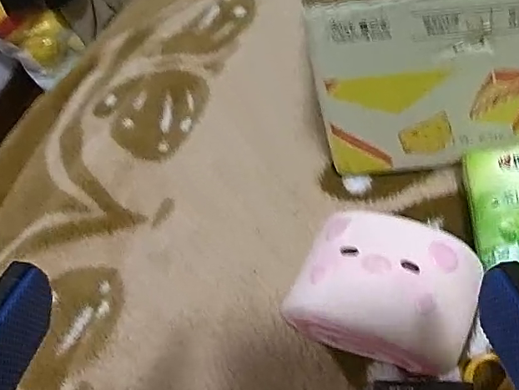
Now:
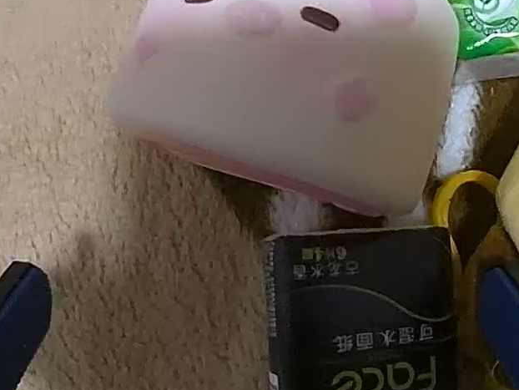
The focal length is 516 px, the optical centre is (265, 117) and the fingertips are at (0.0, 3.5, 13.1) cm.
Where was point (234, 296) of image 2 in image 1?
out of view
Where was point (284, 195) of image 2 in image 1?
[377, 365]
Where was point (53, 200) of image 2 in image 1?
[224, 359]
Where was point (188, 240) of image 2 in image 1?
[314, 388]
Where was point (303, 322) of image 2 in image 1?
out of view
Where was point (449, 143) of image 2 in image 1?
[476, 337]
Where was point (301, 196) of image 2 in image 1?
[387, 365]
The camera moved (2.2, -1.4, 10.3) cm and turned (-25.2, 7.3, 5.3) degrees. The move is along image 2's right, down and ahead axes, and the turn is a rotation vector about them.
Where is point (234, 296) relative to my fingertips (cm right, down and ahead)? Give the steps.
Match in image 1: out of view, so can't triangulate
Depth by eye ≈ 13.7 cm
Right of the camera ≈ -0.9 cm
Down from the camera ≈ 4.9 cm
Offset = (right, down, depth) − fingertips = (-0.9, 4.9, 13.7) − (0.0, 3.5, 13.1) = (-0.9, 1.4, 0.6) cm
Between the fingers? maybe
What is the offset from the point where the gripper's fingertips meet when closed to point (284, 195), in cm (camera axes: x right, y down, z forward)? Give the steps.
Match in image 1: (377, 365)
Lens distortion: too large to triangulate
Depth by eye ≈ 14.1 cm
Right of the camera = (x − centre x) × depth ÷ focal length = (284 − 265) × 14.1 ÷ 516 = 0.5 cm
Down from the camera = (y − centre y) × depth ÷ focal length = (195 − 117) × 14.1 ÷ 516 = 2.1 cm
Offset = (right, down, depth) − fingertips = (0.5, 2.1, 14.1) − (0.0, 3.5, 13.1) = (0.5, -1.4, 1.0) cm
Between the fingers? maybe
